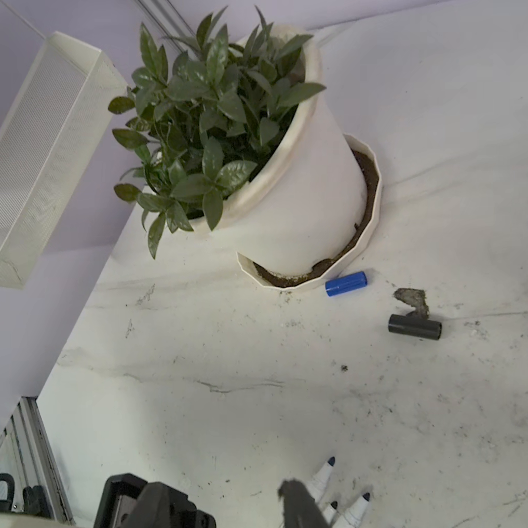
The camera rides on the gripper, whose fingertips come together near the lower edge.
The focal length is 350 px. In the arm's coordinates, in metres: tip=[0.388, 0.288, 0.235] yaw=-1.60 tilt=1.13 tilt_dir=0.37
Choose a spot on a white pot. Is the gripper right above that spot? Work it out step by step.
White pot: at (291, 218)
Where the gripper would land: (417, 505)
Offset right in the image ≈ -0.019 m
Offset up in the image ≈ 0.182 m
Image right, in the arm's axes = (cos(yaw), sin(yaw)) = (cos(-1.60), sin(-1.60)) = (-0.029, -1.000)
Image up, in the arm's axes = (-sin(yaw), cos(yaw)) = (1.000, -0.029)
Move = offset right × image right + offset up × image up = -0.019 × (-0.029, -1.000) + 0.182 × (1.000, -0.029) = (0.183, 0.014) m
Goal = tip + move = (0.388, 0.288) + (0.183, 0.014) = (0.571, 0.302) m
Length of the move = √(0.183² + 0.014²) = 0.184 m
Lined up (within 0.02 m)? 0.184 ≥ 0.02, so no
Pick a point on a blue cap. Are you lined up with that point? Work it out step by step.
Blue cap: at (353, 281)
Where the gripper would land: (417, 505)
Offset right in the image ≈ -0.005 m
Offset up in the image ≈ 0.161 m
Image right, in the arm's axes = (cos(yaw), sin(yaw)) = (cos(-1.60), sin(-1.60)) = (-0.029, -1.000)
Image up, in the arm's axes = (-sin(yaw), cos(yaw)) = (1.000, -0.029)
Move = offset right × image right + offset up × image up = -0.005 × (-0.029, -1.000) + 0.161 × (1.000, -0.029) = (0.161, 0.000) m
Goal = tip + move = (0.388, 0.288) + (0.161, 0.000) = (0.549, 0.288) m
Length of the move = √(0.161² + 0.000²) = 0.161 m
Lined up (within 0.02 m)? 0.161 ≥ 0.02, so no
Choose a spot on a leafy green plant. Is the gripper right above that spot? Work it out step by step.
Leafy green plant: at (215, 108)
Where the gripper would land: (417, 505)
Offset right in the image ≈ -0.020 m
Offset up in the image ≈ 0.207 m
Image right, in the arm's axes = (cos(yaw), sin(yaw)) = (cos(-1.60), sin(-1.60)) = (-0.029, -1.000)
Image up, in the arm's axes = (-sin(yaw), cos(yaw)) = (1.000, -0.029)
Move = offset right × image right + offset up × image up = -0.020 × (-0.029, -1.000) + 0.207 × (1.000, -0.029) = (0.208, 0.014) m
Goal = tip + move = (0.388, 0.288) + (0.208, 0.014) = (0.596, 0.302) m
Length of the move = √(0.208² + 0.014²) = 0.208 m
Lined up (within 0.02 m)? 0.208 ≥ 0.02, so no
